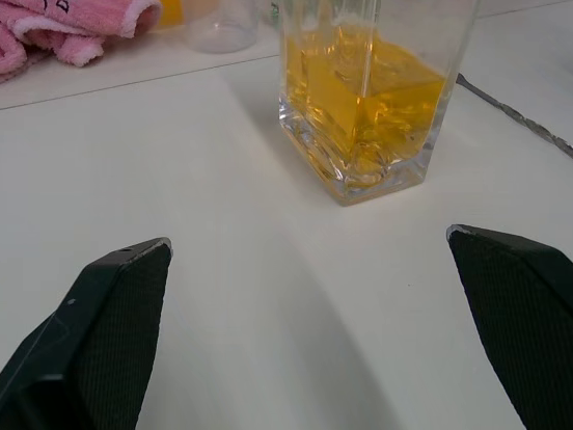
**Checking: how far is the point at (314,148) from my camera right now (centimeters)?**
22.4

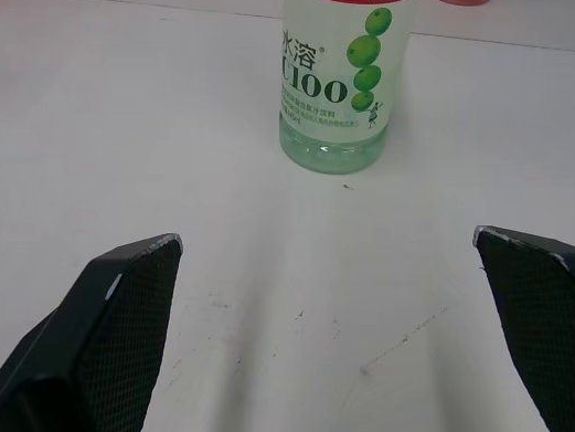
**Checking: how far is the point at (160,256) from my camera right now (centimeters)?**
8.6

